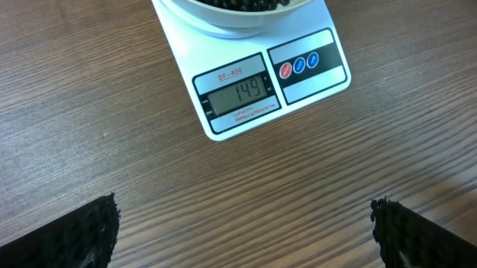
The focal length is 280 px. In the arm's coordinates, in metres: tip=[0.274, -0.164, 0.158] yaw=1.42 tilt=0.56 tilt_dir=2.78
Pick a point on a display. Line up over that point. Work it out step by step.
Display: at (245, 92)
Where the gripper would land: (227, 167)
Offset right in the picture ~ 0.014 m
Offset up in the picture ~ 0.070 m
Picture right, in the arm's axes = (cos(yaw), sin(yaw)) = (cos(1.42), sin(1.42)) = (0.150, 0.989)
Picture up, in the arm's axes = (-sin(yaw), cos(yaw)) = (-0.989, 0.150)
Move = offset right * picture right + offset up * picture up = 0.014 * (0.150, 0.989) + 0.070 * (-0.989, 0.150) = (-0.067, 0.024) m
Target = tip + move = (0.274, -0.164) + (-0.067, 0.024) = (0.207, -0.140) m
Distance to move = sqrt((-0.067)**2 + 0.024**2) = 0.071 m
Lined up before the move (within 0.02 m)? 0.071 >= 0.02, so no
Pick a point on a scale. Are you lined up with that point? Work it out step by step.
Scale: at (258, 71)
Where the gripper would land: (227, 167)
Offset right in the picture ~ 0.025 m
Offset up in the picture ~ 0.089 m
Picture right, in the arm's axes = (cos(yaw), sin(yaw)) = (cos(1.42), sin(1.42)) = (0.150, 0.989)
Picture up, in the arm's axes = (-sin(yaw), cos(yaw)) = (-0.989, 0.150)
Move = offset right * picture right + offset up * picture up = 0.025 * (0.150, 0.989) + 0.089 * (-0.989, 0.150) = (-0.084, 0.038) m
Target = tip + move = (0.274, -0.164) + (-0.084, 0.038) = (0.190, -0.126) m
Distance to move = sqrt((-0.084)**2 + 0.038**2) = 0.092 m
Lined up (within 0.02 m)? 0.092 >= 0.02, so no
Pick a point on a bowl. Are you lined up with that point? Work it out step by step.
Bowl: at (219, 15)
Where the gripper would land: (227, 167)
Offset right in the picture ~ -0.012 m
Offset up in the picture ~ 0.104 m
Picture right, in the arm's axes = (cos(yaw), sin(yaw)) = (cos(1.42), sin(1.42)) = (0.150, 0.989)
Picture up, in the arm's axes = (-sin(yaw), cos(yaw)) = (-0.989, 0.150)
Move = offset right * picture right + offset up * picture up = -0.012 * (0.150, 0.989) + 0.104 * (-0.989, 0.150) = (-0.105, 0.004) m
Target = tip + move = (0.274, -0.164) + (-0.105, 0.004) = (0.169, -0.160) m
Distance to move = sqrt((-0.105)**2 + 0.004**2) = 0.105 m
Lined up (within 0.02 m)? 0.105 >= 0.02, so no
